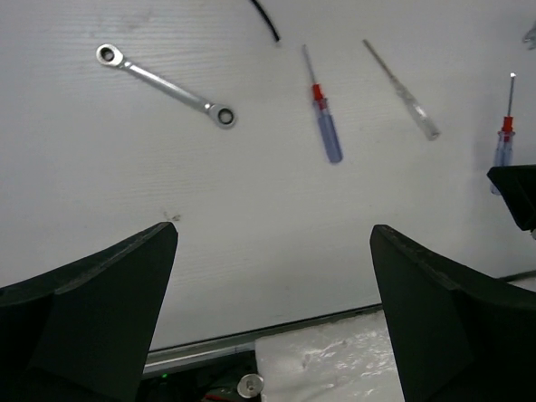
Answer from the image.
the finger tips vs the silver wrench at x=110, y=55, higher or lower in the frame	lower
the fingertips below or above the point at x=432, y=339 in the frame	above
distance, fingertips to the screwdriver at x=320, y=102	0.244 meters
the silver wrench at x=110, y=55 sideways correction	0.159 meters to the left
